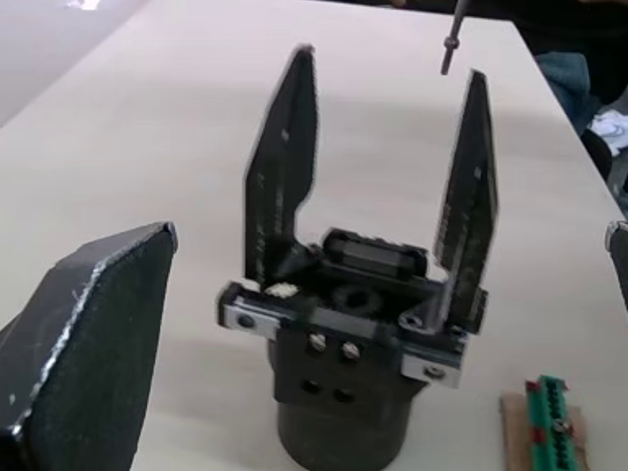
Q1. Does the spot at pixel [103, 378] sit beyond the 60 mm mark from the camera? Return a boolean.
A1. true

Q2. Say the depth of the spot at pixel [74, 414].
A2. 69 mm

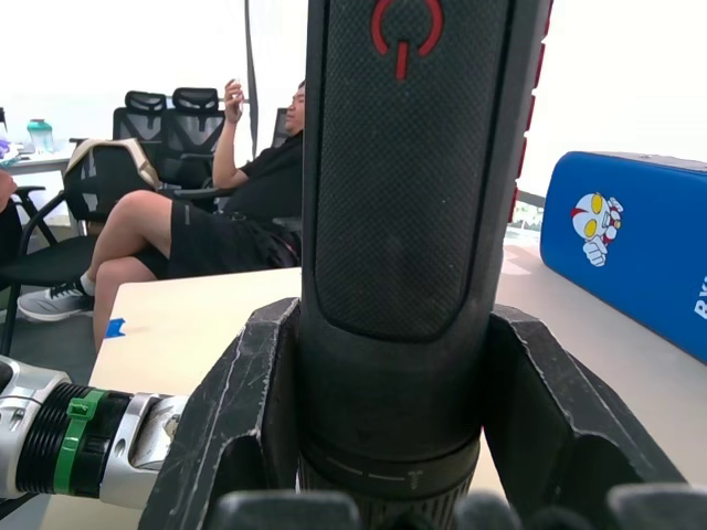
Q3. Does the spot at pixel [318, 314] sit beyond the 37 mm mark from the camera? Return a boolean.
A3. true

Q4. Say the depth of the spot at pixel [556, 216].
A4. 668 mm

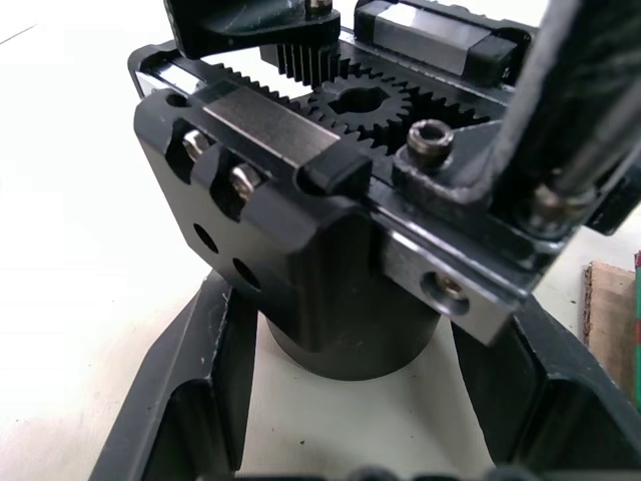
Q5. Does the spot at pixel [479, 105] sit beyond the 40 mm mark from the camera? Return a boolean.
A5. true

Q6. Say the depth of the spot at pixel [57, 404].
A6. 91 mm

